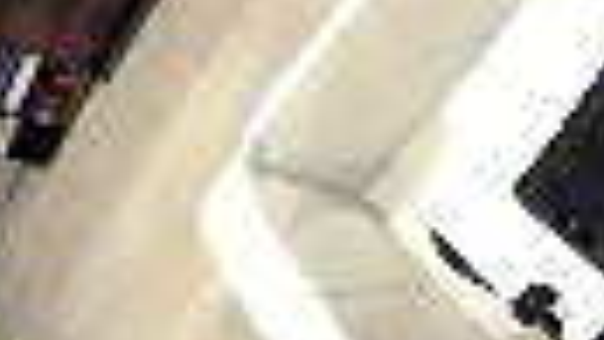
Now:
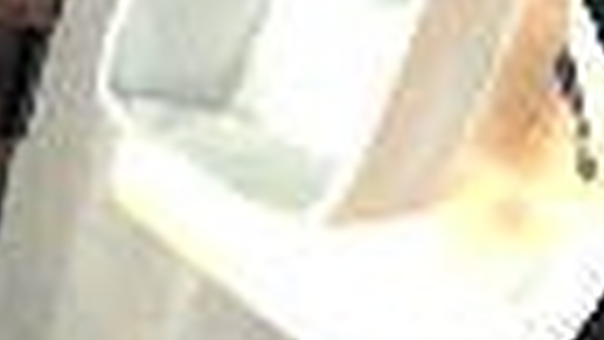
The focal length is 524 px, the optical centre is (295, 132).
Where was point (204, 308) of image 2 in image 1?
[229, 316]
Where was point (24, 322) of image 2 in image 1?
[50, 253]
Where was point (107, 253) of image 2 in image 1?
[154, 221]
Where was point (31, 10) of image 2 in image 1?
out of view
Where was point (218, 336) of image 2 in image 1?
out of view
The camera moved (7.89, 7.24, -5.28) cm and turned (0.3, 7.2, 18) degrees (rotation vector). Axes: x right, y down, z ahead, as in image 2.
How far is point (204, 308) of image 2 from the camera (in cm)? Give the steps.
Same point in image 1: (229, 316)
Lens distortion: too large to triangulate
Depth by eye ≈ 157.9 cm
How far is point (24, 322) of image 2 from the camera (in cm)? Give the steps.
Same point in image 1: (50, 253)
Lens distortion: too large to triangulate
Depth by eye ≈ 226.8 cm
